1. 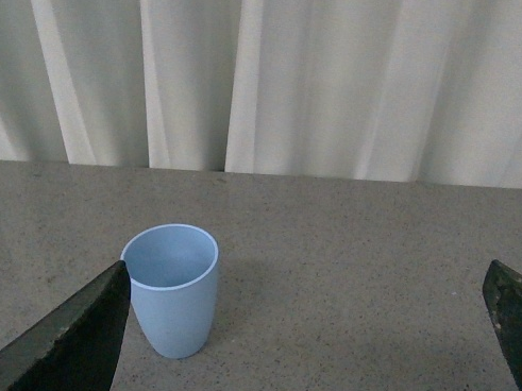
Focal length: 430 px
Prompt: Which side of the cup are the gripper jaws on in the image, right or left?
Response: Right

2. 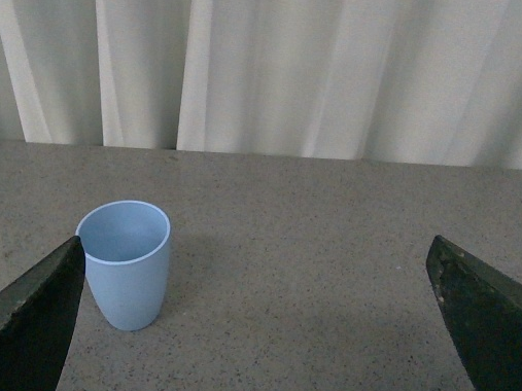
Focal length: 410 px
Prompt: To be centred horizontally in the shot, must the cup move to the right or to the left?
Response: Right

